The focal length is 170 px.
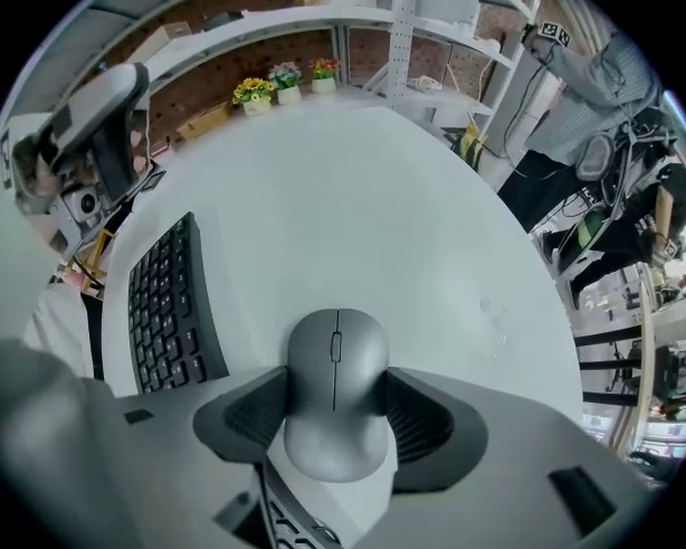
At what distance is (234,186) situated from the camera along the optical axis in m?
0.170

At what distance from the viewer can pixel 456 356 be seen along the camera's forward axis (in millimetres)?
113

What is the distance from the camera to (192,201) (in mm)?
166

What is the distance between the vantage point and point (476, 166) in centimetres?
91.1

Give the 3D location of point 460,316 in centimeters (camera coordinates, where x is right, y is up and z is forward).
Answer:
(9.9, -3.5, 12.4)

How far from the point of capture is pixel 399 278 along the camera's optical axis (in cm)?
13.4

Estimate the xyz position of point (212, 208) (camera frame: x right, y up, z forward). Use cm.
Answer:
(-15.0, 7.8, 16.0)

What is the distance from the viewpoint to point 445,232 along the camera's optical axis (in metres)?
0.150

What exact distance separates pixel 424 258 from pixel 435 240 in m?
0.024

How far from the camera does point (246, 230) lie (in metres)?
0.149

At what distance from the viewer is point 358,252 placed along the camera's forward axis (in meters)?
0.140

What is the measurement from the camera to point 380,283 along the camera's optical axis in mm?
133

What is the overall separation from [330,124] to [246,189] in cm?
16.7

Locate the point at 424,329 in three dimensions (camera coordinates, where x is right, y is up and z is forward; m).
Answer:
(0.063, -0.042, 0.121)
